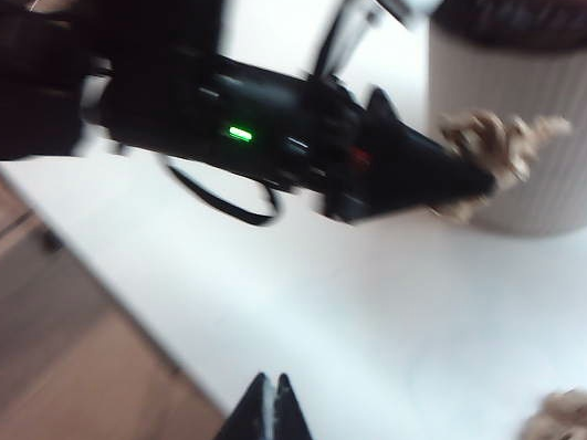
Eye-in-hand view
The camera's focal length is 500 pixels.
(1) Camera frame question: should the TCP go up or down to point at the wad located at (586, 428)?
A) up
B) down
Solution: B)
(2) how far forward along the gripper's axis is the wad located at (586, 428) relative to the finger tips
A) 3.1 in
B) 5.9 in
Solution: B)
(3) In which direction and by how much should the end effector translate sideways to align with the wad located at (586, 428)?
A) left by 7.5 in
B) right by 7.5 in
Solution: B)
